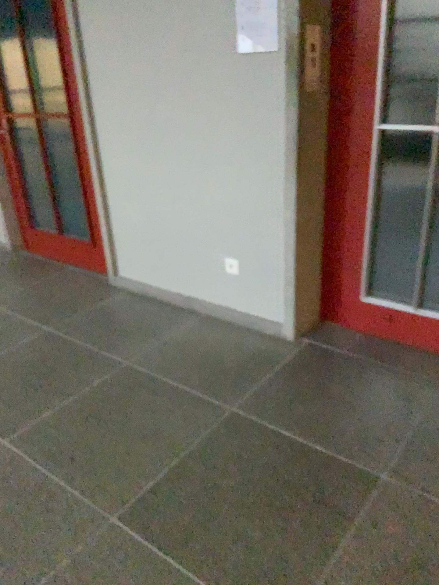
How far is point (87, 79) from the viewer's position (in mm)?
2959

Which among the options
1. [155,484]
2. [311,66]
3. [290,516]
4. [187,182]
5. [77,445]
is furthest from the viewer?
[187,182]

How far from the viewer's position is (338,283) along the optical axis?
267 cm

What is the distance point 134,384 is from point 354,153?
5.00 ft

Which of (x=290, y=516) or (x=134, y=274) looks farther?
(x=134, y=274)

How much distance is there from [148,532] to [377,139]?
6.18 ft

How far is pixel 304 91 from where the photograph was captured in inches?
85.3

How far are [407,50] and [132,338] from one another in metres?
1.95

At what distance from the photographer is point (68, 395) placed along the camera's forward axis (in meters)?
2.31

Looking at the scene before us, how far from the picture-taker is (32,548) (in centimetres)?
158

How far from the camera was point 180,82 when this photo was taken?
2.54 metres

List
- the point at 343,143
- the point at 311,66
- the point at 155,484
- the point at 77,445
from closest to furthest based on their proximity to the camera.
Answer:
the point at 155,484 → the point at 77,445 → the point at 311,66 → the point at 343,143

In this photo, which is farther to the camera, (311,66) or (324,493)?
(311,66)

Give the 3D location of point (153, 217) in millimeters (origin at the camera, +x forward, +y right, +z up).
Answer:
(3029, -401, 424)

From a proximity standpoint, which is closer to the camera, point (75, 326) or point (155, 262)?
point (75, 326)

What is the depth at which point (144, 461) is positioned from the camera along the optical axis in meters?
1.90

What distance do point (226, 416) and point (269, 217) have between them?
3.29 feet

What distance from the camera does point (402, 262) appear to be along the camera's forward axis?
7.90ft

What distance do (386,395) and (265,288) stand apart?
84cm

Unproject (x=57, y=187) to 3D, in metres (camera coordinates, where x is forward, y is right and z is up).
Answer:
(3.65, -1.19, 0.73)

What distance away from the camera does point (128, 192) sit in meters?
3.09

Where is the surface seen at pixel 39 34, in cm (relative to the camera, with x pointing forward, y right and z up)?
(365, -133, 186)

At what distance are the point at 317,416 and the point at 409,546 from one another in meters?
0.65
